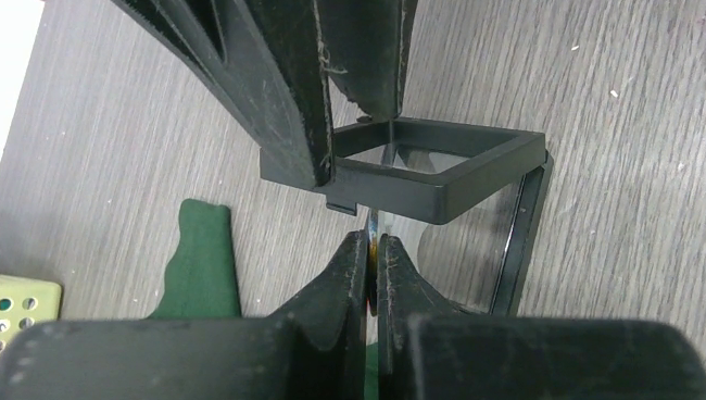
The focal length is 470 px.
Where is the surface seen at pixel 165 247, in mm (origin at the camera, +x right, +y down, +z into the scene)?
(-120, 30, 308)

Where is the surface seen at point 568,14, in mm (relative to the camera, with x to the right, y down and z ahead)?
(81, -70, 170)

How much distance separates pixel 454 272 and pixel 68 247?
0.343 metres

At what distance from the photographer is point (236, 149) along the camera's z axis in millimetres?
279

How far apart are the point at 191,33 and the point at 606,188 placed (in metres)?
0.135

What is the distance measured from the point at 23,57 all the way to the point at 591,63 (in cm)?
60.5

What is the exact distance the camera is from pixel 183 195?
30.6cm

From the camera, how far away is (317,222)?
0.232 metres

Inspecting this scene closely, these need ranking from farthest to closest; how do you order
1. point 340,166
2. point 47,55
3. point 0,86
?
point 0,86 > point 47,55 > point 340,166

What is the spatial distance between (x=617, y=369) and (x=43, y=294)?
1.413ft

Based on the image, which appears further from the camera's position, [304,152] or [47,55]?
[47,55]

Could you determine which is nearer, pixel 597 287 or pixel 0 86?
pixel 597 287

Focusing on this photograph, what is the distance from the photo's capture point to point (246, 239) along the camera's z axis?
261 mm

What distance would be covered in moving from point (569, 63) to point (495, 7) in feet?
0.139

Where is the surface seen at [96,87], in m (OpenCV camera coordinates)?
(-0.219, -0.097, 0.410)

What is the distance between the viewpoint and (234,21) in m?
0.093

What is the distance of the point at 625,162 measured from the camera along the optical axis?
15.1 centimetres

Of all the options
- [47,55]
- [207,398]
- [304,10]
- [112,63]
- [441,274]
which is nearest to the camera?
[207,398]

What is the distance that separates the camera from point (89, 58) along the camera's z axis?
0.428m

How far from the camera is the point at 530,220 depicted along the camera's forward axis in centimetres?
16.7

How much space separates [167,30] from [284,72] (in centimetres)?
3.7

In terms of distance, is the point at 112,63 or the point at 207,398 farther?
the point at 112,63

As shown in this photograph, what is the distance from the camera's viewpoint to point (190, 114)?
0.314 m
